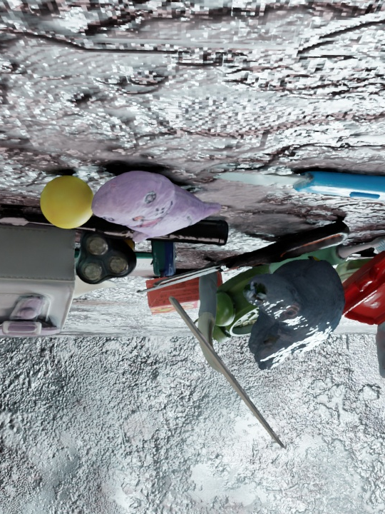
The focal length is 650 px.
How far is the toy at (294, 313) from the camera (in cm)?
76.5
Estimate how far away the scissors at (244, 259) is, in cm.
68.6
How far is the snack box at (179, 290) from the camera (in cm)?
101.3
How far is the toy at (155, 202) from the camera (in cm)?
51.1
